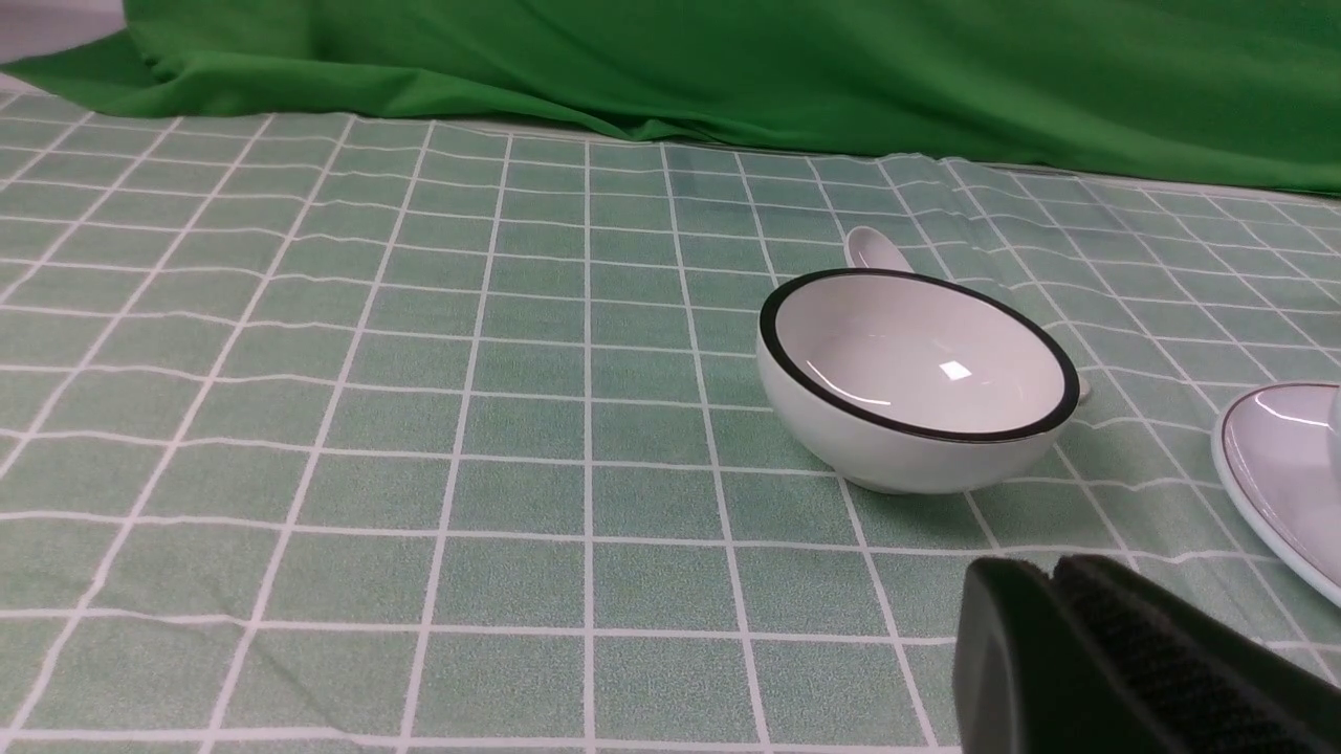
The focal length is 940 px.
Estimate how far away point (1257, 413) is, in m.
0.398
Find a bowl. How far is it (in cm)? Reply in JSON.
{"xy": [919, 383], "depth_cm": 37.1}
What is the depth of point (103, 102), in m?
0.547
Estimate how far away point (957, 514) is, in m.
0.348
